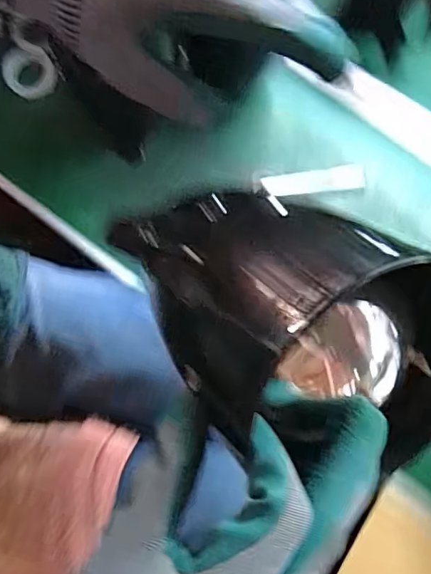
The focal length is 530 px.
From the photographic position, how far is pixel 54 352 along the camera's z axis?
1.546 ft

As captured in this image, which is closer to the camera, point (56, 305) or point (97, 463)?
point (97, 463)

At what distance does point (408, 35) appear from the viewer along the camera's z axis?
0.651 metres

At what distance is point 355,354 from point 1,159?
570 millimetres

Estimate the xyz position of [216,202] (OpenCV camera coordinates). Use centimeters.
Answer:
(0.0, -5.1, 32.5)

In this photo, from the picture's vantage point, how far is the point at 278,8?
10.34 inches

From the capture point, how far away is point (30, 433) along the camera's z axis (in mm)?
482

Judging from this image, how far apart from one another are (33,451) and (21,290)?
14.6 centimetres

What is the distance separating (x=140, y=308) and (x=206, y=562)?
312 mm

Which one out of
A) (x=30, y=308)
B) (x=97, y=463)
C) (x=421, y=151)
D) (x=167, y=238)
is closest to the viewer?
(x=167, y=238)

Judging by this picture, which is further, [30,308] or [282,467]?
[30,308]

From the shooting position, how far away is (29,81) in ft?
2.111

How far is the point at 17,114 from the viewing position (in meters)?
0.662

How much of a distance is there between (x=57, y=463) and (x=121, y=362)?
101 millimetres

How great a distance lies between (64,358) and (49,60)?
1.290ft

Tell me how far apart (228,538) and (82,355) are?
0.941ft

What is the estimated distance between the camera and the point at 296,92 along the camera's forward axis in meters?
0.649

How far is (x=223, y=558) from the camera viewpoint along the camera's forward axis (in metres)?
0.191

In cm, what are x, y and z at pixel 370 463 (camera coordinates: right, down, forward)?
(6.6, 7.5, 22.6)

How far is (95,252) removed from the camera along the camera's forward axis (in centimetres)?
59.1

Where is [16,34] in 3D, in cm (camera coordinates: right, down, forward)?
(-24.1, -30.4, 64.7)

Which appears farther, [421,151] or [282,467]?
[421,151]

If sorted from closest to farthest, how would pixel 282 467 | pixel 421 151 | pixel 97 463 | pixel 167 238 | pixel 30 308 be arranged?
pixel 282 467 → pixel 167 238 → pixel 97 463 → pixel 30 308 → pixel 421 151
